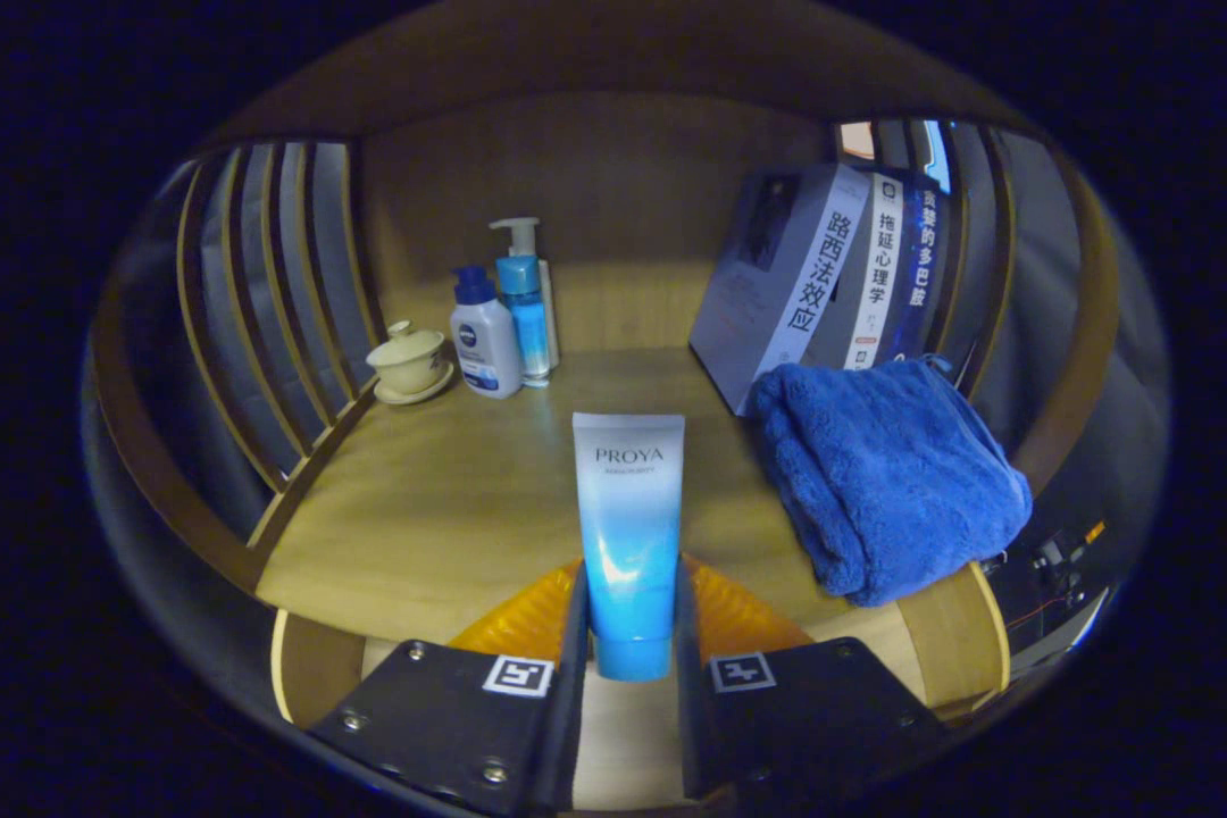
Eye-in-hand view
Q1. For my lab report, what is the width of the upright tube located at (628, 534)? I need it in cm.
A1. 3.4 centimetres

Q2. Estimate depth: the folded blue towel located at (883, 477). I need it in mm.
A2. 156 millimetres

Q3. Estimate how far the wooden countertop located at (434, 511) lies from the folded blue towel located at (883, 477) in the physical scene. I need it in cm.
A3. 27.0 centimetres

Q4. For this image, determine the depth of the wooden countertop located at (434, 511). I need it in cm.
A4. 21.8 centimetres

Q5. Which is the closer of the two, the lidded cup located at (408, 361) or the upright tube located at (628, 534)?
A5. the upright tube

